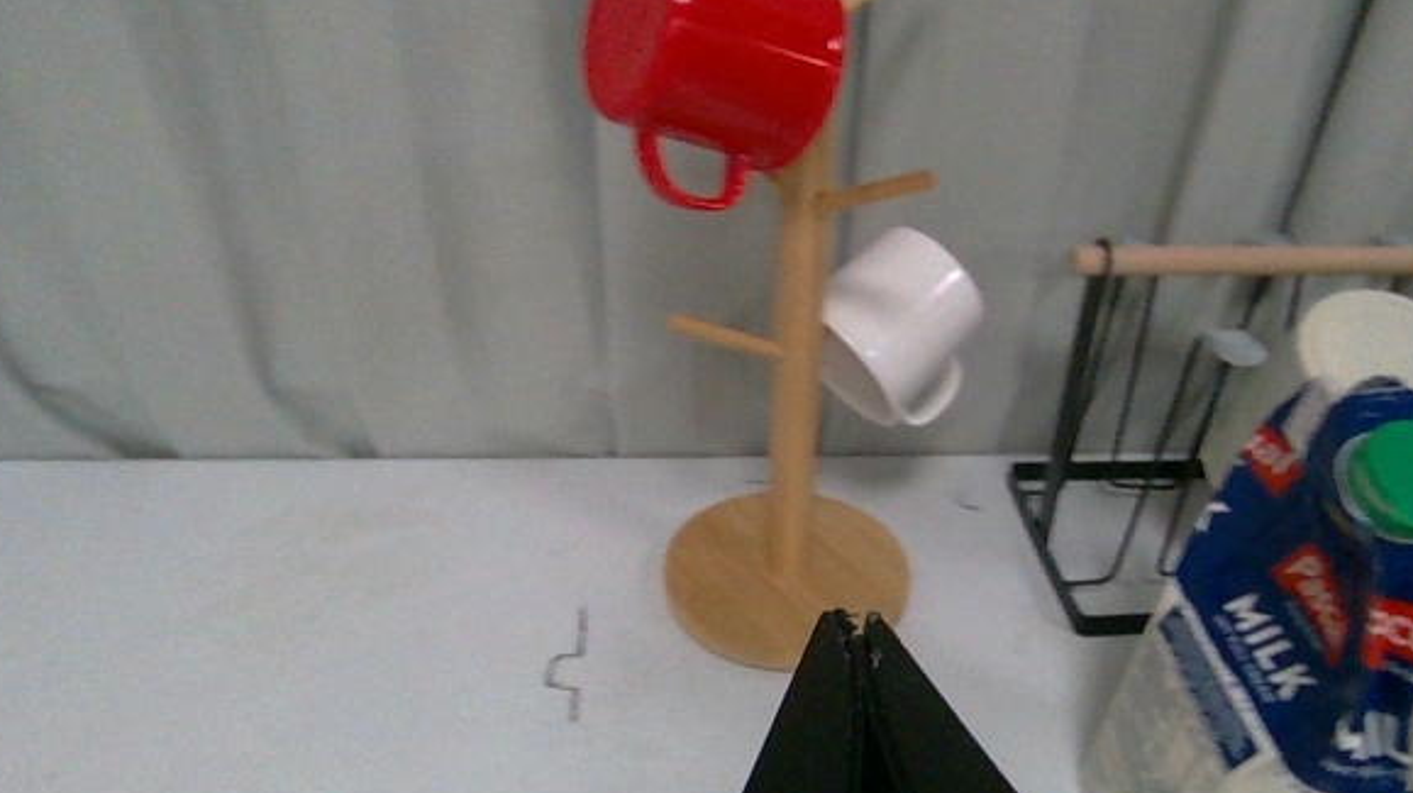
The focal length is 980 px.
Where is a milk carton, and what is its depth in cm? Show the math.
Pixel: (1245, 760)
Endpoints: (1159, 605), (1408, 722)
Apparent size = √((1408 - 1159)² + (722 - 605)²) = 275 px
Physical size ≈ 9.1 cm
Depth = focal length × physical size / apparent size = 980 × 9.1 / 275 = 32.4 cm
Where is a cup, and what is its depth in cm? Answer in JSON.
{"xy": [713, 47], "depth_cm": 31.3}
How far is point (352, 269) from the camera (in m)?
0.49
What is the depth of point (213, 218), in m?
0.47
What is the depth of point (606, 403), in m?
0.56
